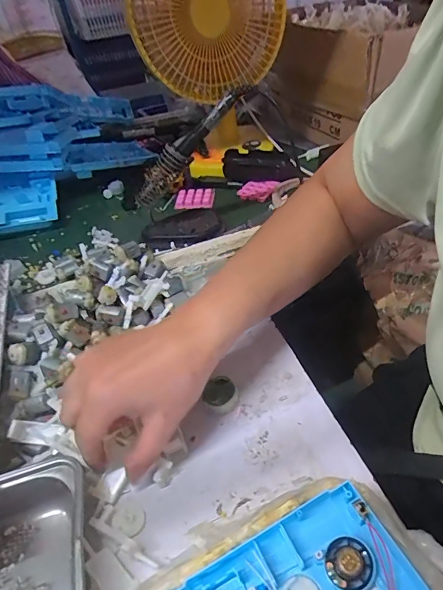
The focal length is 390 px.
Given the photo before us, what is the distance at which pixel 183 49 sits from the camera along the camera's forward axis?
606 mm

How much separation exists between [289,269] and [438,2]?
0.197m

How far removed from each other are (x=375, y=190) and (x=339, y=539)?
0.244m

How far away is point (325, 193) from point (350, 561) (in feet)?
0.965

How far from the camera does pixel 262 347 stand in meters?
0.390

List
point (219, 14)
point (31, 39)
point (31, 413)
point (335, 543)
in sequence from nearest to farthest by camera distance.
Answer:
1. point (335, 543)
2. point (31, 413)
3. point (219, 14)
4. point (31, 39)

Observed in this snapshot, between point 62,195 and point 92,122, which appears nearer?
point 62,195

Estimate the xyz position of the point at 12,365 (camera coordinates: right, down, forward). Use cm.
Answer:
(-19.4, 6.8, 38.1)

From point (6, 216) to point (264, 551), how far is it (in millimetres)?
599

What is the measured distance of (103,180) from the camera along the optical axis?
71.4 centimetres

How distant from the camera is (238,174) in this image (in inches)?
26.19

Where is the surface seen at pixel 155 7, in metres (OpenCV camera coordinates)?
(-0.082, -0.377, 0.562)

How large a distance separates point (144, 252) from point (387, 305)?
0.508 metres

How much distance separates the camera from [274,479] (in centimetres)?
29.4

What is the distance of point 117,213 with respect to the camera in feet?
2.100

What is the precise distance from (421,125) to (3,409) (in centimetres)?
40.0

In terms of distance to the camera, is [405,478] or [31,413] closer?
[405,478]

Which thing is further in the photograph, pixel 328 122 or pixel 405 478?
pixel 328 122

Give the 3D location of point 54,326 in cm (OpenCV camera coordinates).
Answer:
(-16.3, 3.3, 40.0)

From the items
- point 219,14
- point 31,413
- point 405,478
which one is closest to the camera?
point 405,478

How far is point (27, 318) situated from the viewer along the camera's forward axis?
1.363 feet

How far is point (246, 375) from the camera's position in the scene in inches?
14.79

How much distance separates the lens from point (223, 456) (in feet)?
1.033
